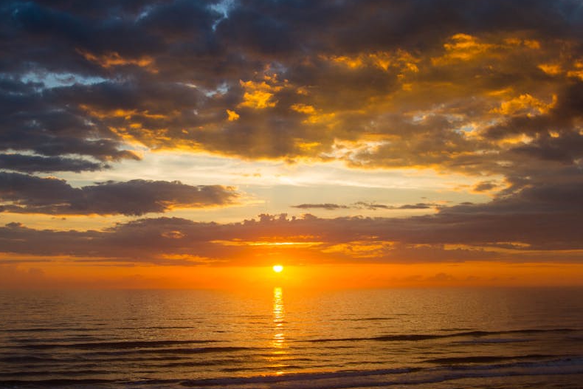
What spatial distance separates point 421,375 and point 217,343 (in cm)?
2540

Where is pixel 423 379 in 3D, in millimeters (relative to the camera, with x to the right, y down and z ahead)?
(9339, 13240, 38423)

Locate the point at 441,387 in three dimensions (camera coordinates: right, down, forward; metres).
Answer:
(9.86, 12.80, 35.62)

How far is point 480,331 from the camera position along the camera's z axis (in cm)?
7106

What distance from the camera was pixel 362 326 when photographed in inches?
3048

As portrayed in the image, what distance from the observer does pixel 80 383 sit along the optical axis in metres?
36.0

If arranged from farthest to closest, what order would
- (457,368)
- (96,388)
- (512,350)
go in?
(512,350)
(457,368)
(96,388)

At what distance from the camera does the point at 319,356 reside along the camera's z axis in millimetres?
48775

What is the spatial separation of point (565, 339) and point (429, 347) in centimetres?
1696

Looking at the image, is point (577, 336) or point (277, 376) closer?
point (277, 376)

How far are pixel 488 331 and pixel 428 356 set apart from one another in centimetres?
2564

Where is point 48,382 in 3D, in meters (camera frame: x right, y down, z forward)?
(-16.77, 13.02, 36.02)

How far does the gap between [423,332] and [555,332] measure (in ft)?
51.7

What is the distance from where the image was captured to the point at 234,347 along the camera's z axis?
182 ft

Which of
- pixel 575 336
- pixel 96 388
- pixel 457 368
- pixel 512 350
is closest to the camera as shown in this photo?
pixel 96 388

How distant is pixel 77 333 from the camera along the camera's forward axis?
2536 inches

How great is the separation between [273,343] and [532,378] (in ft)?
91.2

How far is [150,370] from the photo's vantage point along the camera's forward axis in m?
41.0

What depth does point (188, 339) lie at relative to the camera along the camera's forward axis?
6184 cm

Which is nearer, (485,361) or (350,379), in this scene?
(350,379)

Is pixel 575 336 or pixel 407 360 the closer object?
pixel 407 360

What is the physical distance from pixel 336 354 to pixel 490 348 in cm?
1653

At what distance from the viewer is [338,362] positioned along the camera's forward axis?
45.7 metres
